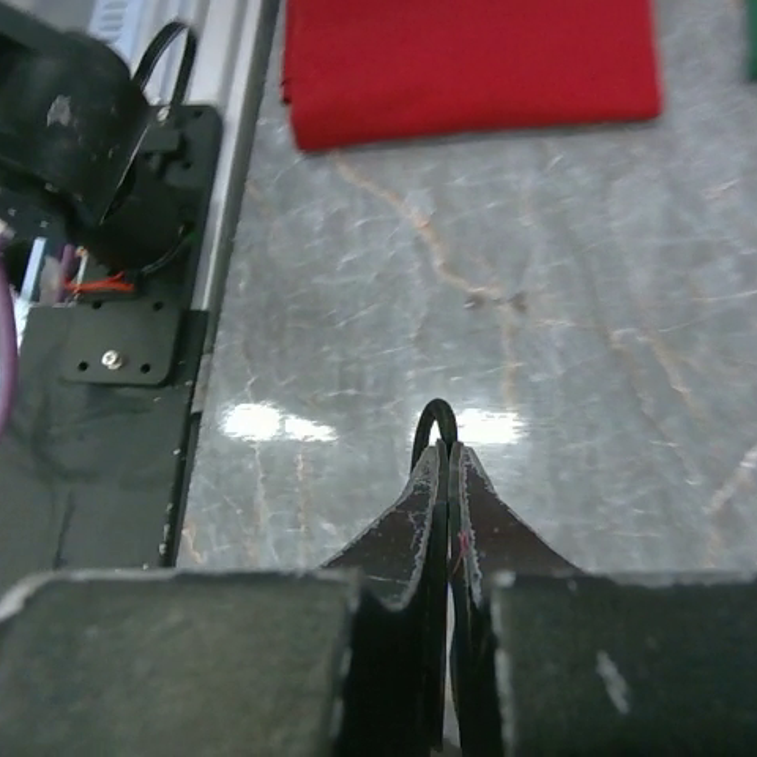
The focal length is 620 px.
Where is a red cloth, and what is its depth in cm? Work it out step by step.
Pixel: (376, 70)
Edges: (284, 74), (656, 74)
Span in the image = 656 − 284 = 372 px
Actual span ≈ 24.2 cm
Distance from the camera = focal length × actual span / span in the image = 620 × 24.2 / 372 = 40.3 cm
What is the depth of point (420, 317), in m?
0.372
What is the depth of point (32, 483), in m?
0.359
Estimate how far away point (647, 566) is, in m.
0.324
